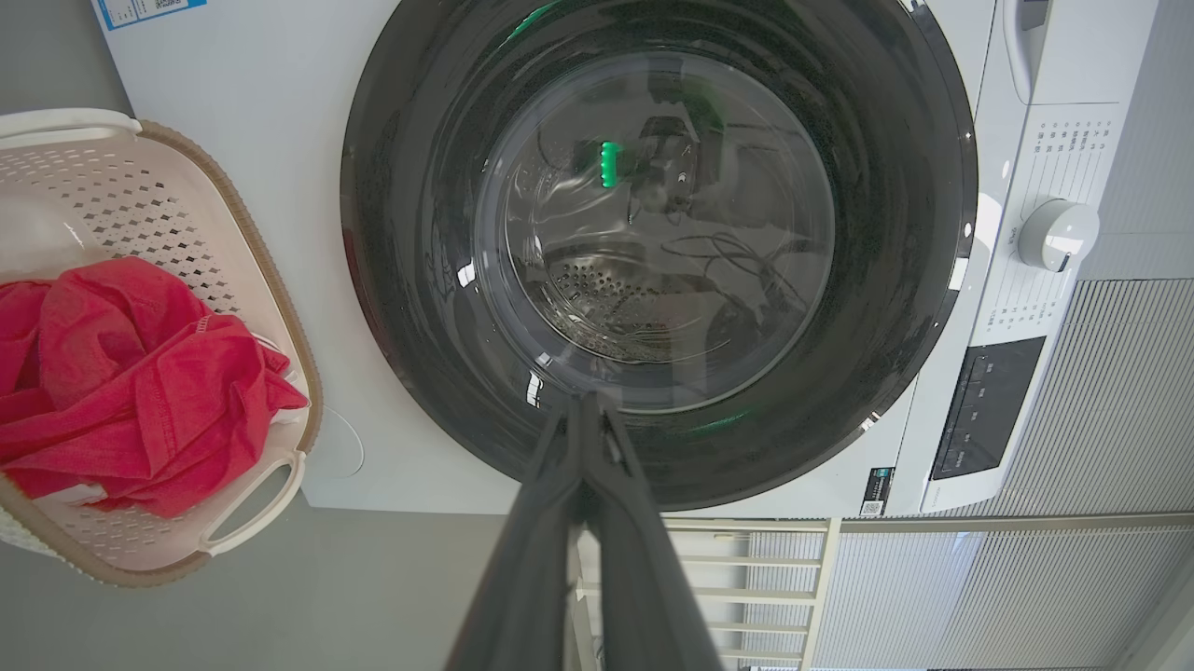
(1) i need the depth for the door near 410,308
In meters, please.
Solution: The camera sees the door near 410,308 at a depth of 0.368 meters.
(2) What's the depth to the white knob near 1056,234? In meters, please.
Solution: Relative to the camera, the white knob near 1056,234 sits at a depth of 0.312 meters.
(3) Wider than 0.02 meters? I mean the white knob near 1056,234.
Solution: yes
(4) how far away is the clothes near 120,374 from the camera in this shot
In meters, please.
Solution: The z-distance from the camera to the clothes near 120,374 is 0.276 meters.
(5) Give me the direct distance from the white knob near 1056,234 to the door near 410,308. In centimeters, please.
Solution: The actual distance between the white knob near 1056,234 and the door near 410,308 is close to 48.5 centimeters.
